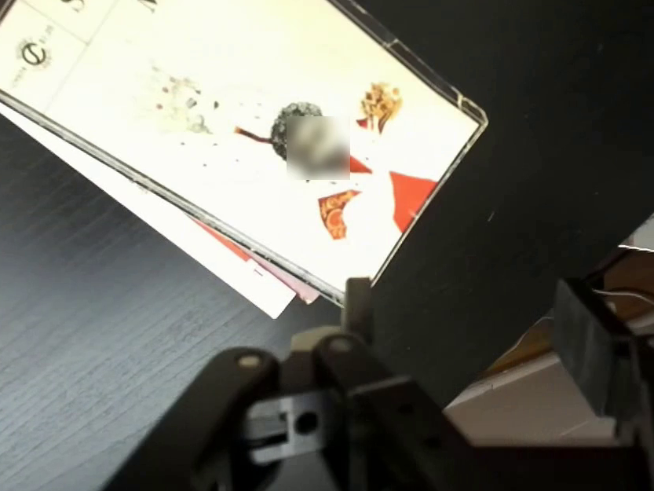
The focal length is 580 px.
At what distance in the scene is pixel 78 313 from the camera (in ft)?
0.85

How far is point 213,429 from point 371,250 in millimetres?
214

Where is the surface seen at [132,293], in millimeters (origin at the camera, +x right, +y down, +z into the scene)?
(-88, 22, 267)

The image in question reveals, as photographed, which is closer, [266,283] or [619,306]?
[266,283]

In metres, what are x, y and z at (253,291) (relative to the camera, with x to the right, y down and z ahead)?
(-0.036, 0.023, 0.284)

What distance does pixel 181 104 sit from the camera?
254mm

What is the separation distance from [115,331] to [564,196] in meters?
0.27

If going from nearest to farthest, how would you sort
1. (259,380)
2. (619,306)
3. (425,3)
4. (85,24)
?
1. (259,380)
2. (85,24)
3. (425,3)
4. (619,306)

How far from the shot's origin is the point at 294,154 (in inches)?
10.88

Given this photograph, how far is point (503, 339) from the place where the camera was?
35.2 cm

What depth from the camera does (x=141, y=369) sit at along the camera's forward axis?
0.899ft

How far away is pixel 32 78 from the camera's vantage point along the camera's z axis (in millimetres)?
235

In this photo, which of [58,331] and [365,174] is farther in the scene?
[365,174]

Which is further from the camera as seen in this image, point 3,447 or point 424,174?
point 424,174

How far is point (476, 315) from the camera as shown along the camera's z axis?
343 mm

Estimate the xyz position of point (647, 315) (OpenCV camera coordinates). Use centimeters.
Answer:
(56.6, 12.3, 98.8)

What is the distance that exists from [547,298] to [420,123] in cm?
14.8

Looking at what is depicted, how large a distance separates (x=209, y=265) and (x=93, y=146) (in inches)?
2.81

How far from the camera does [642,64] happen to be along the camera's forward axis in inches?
14.13

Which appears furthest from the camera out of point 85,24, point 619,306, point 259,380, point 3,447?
point 619,306

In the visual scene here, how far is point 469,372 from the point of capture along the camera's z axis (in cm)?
34.6

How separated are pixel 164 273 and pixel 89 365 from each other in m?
0.05

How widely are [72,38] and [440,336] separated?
23.7cm
